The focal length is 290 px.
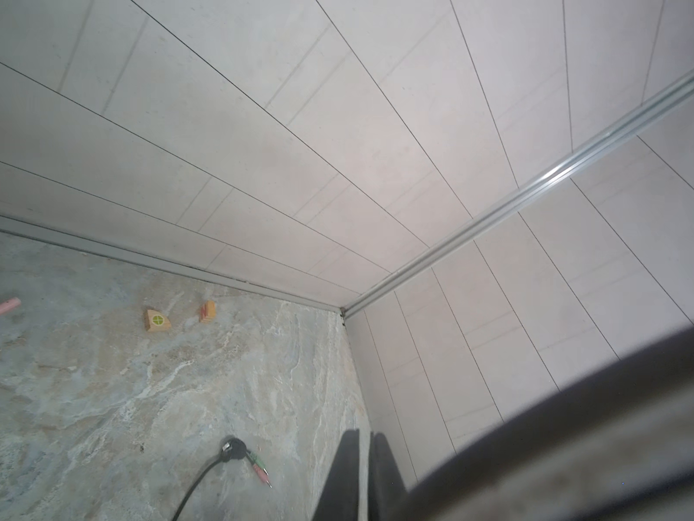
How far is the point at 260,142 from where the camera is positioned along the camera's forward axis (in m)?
0.451

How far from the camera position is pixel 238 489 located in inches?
17.24

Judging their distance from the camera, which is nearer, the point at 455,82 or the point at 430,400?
the point at 455,82

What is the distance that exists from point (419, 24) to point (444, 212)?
396mm

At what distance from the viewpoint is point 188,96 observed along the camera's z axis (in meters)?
0.381

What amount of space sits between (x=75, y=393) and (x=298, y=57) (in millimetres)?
475

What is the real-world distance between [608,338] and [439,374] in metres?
0.362

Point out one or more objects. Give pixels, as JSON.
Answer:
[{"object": "headband", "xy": [632, 428]}]

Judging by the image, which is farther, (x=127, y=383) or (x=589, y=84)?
(x=589, y=84)

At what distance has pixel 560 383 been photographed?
1.881 ft

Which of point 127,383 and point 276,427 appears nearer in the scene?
point 127,383

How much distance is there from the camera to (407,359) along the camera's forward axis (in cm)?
79.7

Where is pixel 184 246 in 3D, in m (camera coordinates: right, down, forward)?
(-0.307, -0.022, 0.569)

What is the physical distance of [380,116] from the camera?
46.5 cm

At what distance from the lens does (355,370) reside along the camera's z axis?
32.00 inches

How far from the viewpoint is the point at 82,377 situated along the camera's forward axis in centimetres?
37.9

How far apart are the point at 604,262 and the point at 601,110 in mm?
284

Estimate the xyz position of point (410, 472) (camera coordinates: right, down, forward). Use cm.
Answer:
(16.5, 51.0, 71.4)
